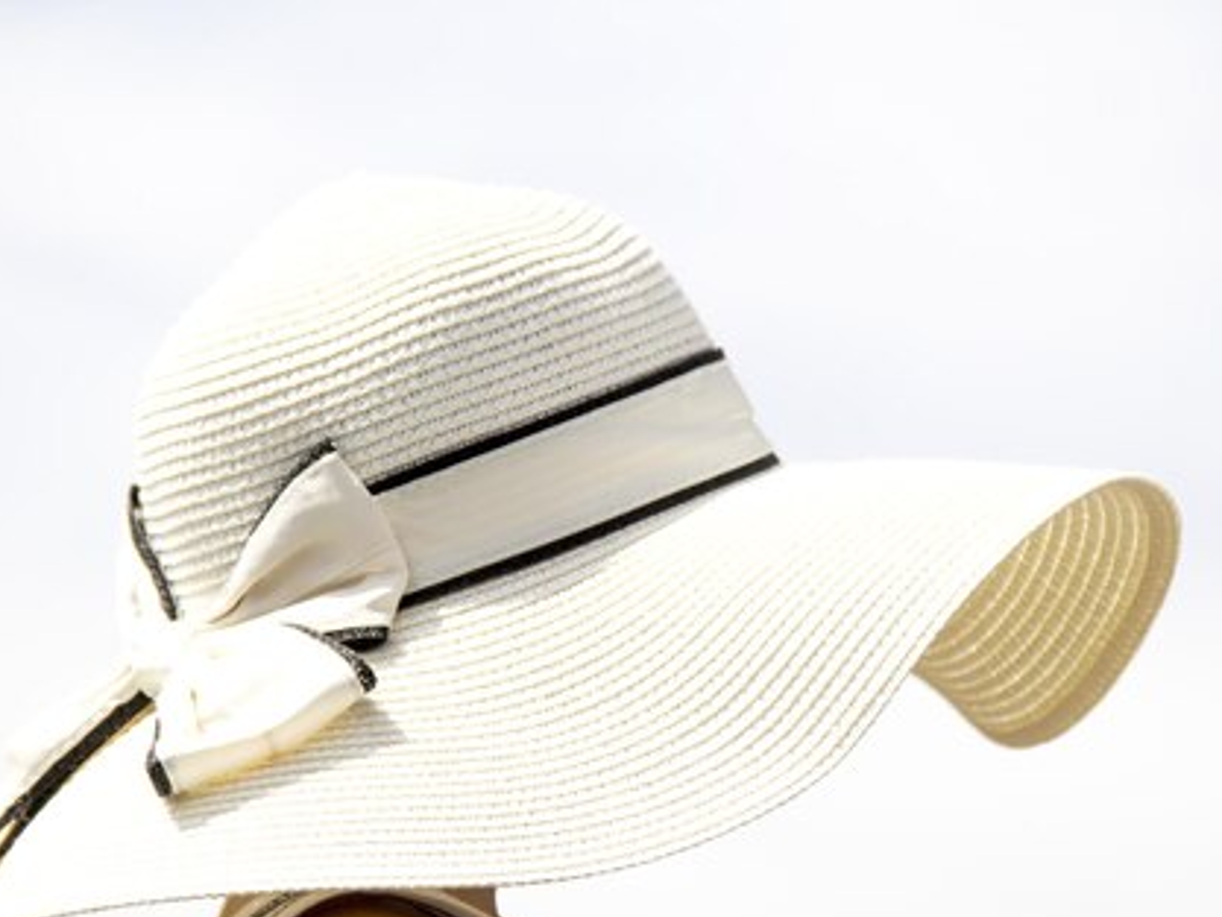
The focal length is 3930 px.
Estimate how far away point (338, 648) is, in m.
1.250
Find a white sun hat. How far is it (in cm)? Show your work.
Pixel: (508, 581)
Edges: (16, 748), (1158, 493)
Size in pixels = sqrt((1158 - 16)^2 + (748 - 493)^2) = 1170 px
Physical size ≈ 38.3 cm
Depth = focal length * physical size / size in pixels = 3930 * 38.3 / 1170 = 128.6 cm
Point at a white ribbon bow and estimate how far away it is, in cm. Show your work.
Pixel: (271, 631)
Edges: (150, 777), (376, 502)
Size in pixels = sqrt((376 - 150)^2 + (777 - 502)^2) = 356 px
Physical size ≈ 11.5 cm
Depth = focal length * physical size / size in pixels = 3930 * 11.5 / 356 = 127.0 cm
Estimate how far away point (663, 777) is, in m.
1.232
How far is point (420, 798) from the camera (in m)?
1.222
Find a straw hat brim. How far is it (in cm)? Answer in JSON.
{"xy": [631, 689], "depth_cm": 125.5}
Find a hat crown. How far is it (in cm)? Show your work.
Pixel: (388, 344)
Edges: (136, 449), (646, 244)
Size in pixels = sqrt((646 - 136)^2 + (449 - 244)^2) = 550 px
Physical size ≈ 18.2 cm
Depth = focal length * physical size / size in pixels = 3930 * 18.2 / 550 = 130.0 cm
